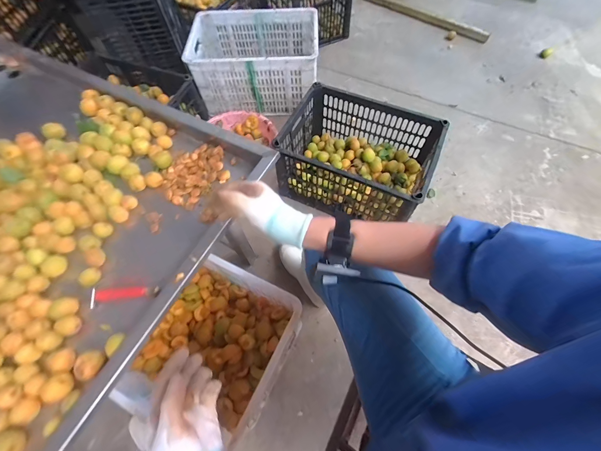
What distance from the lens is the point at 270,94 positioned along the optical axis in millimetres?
1179

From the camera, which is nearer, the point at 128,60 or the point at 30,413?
the point at 30,413

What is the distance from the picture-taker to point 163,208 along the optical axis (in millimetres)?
608

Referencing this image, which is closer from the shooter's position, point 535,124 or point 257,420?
point 257,420

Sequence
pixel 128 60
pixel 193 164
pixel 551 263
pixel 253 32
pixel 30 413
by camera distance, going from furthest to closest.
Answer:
pixel 253 32 > pixel 128 60 > pixel 193 164 > pixel 30 413 > pixel 551 263

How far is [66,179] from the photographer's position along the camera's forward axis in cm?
60.9

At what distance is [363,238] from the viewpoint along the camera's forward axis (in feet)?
1.24

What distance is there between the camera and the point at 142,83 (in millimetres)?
1156

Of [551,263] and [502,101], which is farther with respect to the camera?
[502,101]

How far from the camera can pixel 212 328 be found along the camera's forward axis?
758 mm

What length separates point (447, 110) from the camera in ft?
3.99

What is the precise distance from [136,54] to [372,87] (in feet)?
3.43

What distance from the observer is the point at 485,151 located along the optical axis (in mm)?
1146

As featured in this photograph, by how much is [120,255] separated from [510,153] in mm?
1416

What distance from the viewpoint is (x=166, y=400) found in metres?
0.29

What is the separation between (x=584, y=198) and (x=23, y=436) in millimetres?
1664

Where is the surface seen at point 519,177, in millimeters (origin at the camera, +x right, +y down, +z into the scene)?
(868, -191, 1091)

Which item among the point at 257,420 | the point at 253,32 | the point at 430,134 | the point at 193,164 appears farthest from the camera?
the point at 253,32

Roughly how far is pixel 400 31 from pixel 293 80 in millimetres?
719

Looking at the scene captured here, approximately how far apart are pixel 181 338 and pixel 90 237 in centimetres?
36.0

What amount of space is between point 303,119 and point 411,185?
455mm

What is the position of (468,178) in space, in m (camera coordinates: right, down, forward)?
(0.670, -0.188, 1.093)

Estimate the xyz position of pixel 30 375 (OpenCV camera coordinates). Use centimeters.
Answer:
(-44.8, 24.8, 45.6)
